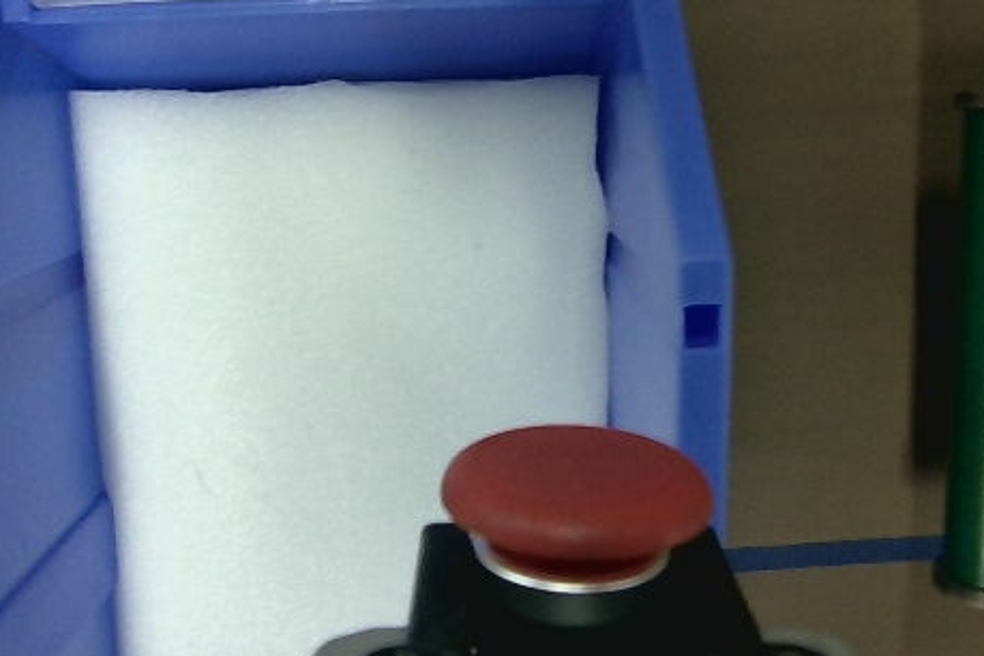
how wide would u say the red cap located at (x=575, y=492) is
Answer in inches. 1.6in.
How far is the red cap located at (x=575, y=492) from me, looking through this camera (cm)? 14.8cm.
